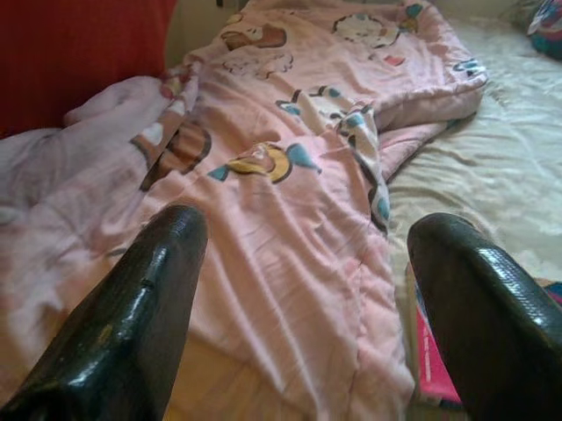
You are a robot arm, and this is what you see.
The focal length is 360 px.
How far does the camera sit from the point at (371, 76)? Give it in inches.
29.7 in.
need distance the point at (500, 331) to the point at (306, 49)
Give it in inches.
34.4 in.
What depth would a depth sensor at the camera report for the point at (241, 170)? Give it in inches.
14.1 in.
Of the point at (56, 111) and the point at (359, 393), which one is farther from the camera?
The point at (56, 111).
How far does the point at (241, 170) sit from the point at (56, 111)? Give it in inches.
12.2 in.
Let me check the distance from the point at (507, 155) to the point at (359, 393). Give it in inches.
20.1 in.
